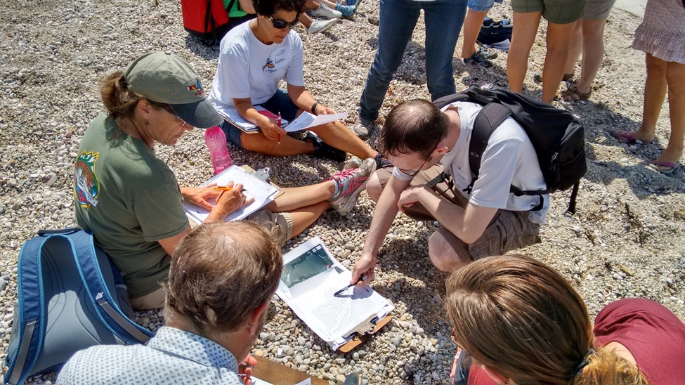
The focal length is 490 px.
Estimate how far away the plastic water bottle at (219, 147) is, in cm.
369.8
